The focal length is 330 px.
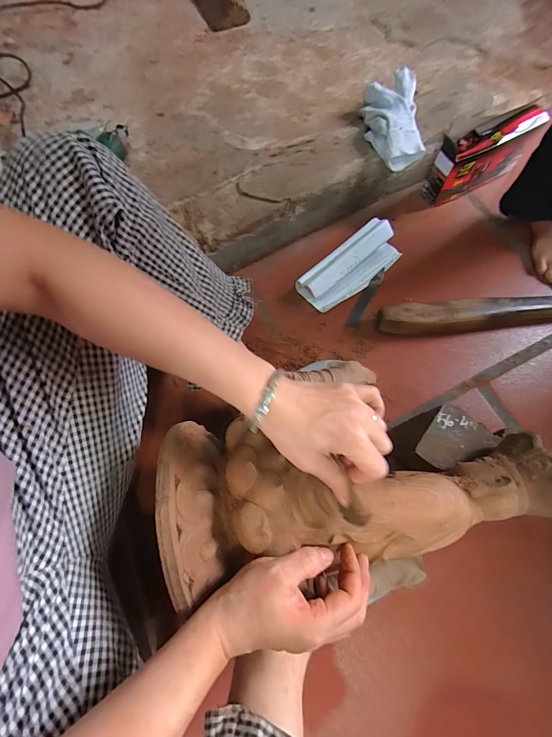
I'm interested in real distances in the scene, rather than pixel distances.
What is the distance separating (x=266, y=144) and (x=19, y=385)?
0.66 m

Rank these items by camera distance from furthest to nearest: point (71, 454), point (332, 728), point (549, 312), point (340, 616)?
1. point (549, 312)
2. point (332, 728)
3. point (71, 454)
4. point (340, 616)

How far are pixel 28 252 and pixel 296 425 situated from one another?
229 mm

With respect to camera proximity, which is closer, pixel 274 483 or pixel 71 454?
pixel 274 483

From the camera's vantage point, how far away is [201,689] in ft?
0.78

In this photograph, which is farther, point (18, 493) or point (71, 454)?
point (71, 454)

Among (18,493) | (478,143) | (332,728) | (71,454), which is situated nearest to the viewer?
(18,493)

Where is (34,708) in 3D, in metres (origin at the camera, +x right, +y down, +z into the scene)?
(-0.178, 0.250, 0.246)

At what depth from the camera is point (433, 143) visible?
67.6 cm

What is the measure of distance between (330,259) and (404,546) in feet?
1.56

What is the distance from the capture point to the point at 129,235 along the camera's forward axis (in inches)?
14.05

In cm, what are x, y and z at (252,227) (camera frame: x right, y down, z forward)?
(-4.2, -24.9, 59.0)

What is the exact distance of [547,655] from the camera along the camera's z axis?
436mm

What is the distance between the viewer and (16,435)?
307 millimetres

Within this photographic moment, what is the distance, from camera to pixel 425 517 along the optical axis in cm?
29.9

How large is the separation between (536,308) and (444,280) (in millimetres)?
159

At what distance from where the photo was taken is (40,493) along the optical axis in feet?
1.00

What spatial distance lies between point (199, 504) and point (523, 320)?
24.88 inches

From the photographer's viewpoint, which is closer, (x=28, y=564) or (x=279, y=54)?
(x=28, y=564)

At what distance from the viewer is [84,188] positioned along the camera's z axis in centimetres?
32.6

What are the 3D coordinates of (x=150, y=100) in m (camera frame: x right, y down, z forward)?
(-0.292, -0.622, 0.775)

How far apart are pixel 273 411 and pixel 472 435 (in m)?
0.28

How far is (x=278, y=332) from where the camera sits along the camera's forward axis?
59.8cm
